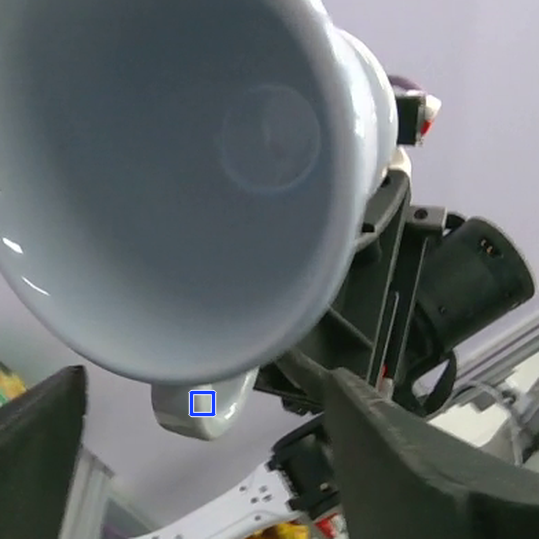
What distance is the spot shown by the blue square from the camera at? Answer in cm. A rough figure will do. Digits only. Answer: 12
